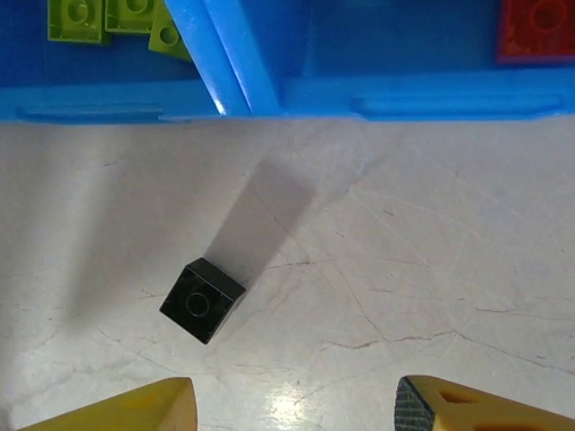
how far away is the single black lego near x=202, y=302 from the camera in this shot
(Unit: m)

Approximately 0.240 m.

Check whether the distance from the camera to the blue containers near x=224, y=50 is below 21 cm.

Yep.

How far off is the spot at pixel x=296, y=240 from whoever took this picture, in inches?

Approximately 9.7 in.

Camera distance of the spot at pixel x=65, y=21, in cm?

Approximately 24.7 cm.

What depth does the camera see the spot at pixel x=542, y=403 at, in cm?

Approximately 22.8 cm.

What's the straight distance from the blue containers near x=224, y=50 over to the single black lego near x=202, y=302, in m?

Approximately 0.134 m.

